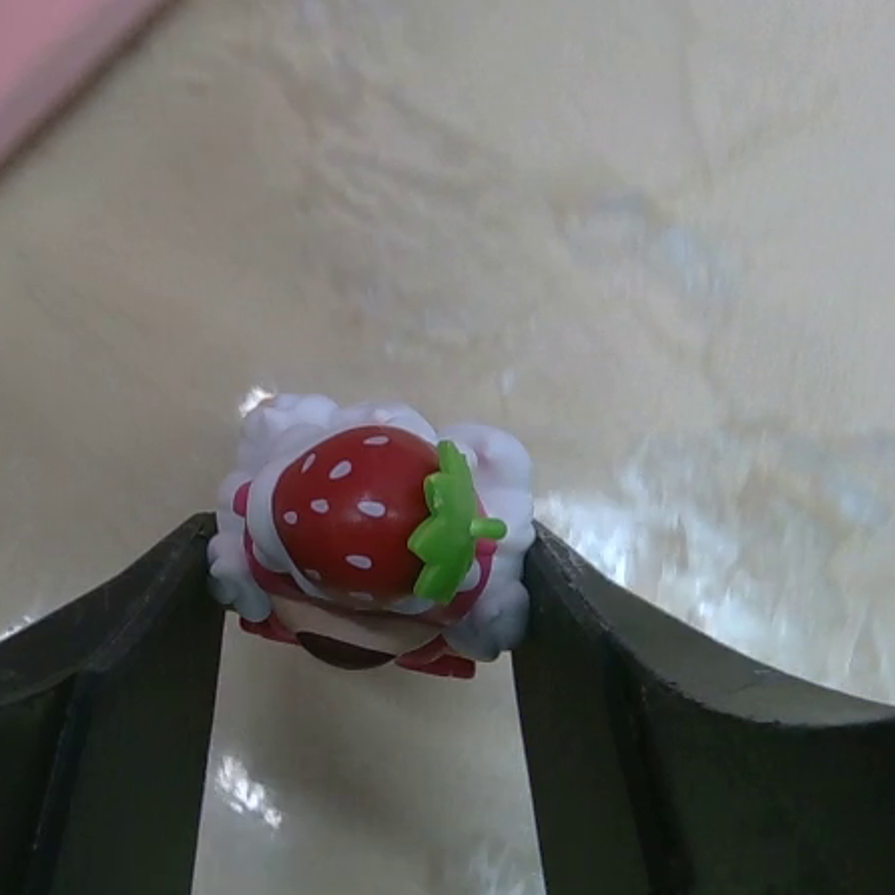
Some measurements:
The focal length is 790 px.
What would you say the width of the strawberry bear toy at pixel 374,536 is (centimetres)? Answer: About 5.0 centimetres.
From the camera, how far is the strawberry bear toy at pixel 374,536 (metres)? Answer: Estimated at 0.108 metres.
